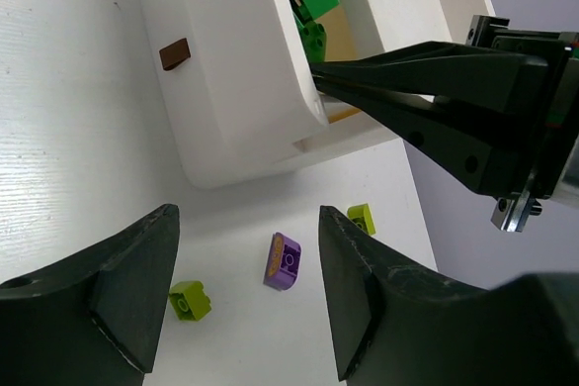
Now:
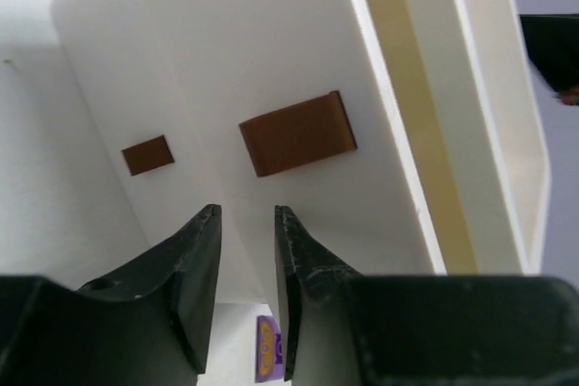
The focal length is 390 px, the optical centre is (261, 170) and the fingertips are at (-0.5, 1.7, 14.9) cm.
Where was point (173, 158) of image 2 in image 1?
[190, 54]
